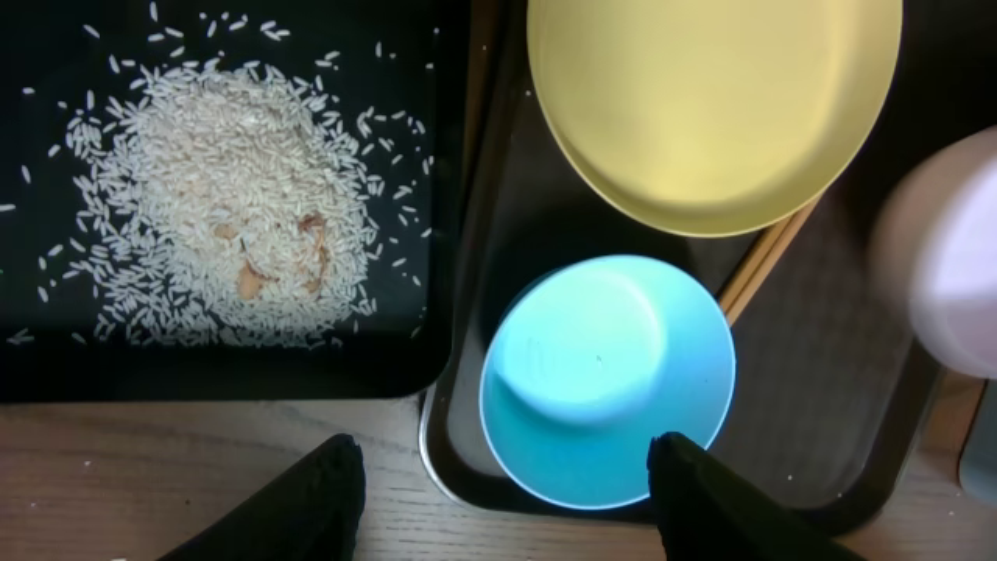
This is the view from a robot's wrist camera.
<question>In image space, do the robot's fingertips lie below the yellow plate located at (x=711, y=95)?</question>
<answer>Yes</answer>
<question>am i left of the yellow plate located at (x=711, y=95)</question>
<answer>Yes</answer>
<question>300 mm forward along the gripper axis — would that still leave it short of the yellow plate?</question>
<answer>No</answer>
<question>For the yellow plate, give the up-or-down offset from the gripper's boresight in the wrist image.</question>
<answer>45 mm up</answer>
